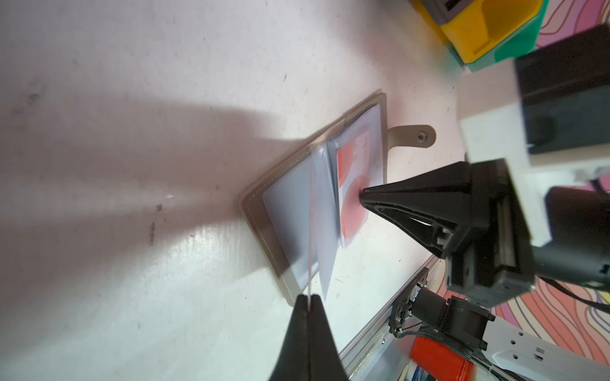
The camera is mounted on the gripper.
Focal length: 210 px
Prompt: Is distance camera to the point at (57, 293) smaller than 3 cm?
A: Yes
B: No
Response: B

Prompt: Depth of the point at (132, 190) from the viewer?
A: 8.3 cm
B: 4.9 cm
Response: A

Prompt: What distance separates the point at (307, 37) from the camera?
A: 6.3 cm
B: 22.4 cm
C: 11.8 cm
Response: C

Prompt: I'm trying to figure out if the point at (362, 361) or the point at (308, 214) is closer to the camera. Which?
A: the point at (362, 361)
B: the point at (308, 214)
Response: B

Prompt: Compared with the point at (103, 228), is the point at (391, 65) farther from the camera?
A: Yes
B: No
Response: A

